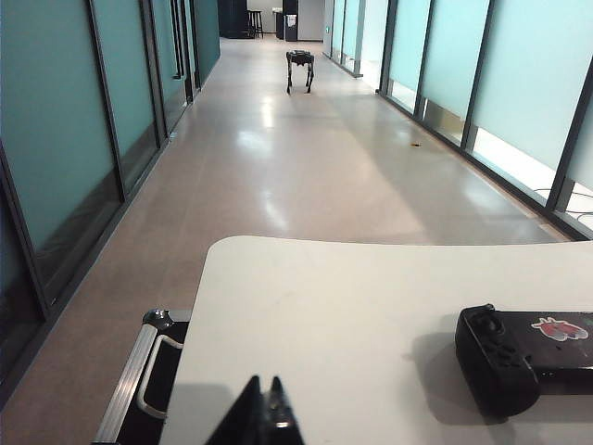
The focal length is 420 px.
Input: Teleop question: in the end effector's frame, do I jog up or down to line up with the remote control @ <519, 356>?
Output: down
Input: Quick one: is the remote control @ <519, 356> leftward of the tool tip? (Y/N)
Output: N
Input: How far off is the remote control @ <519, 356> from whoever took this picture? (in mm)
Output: 364 mm
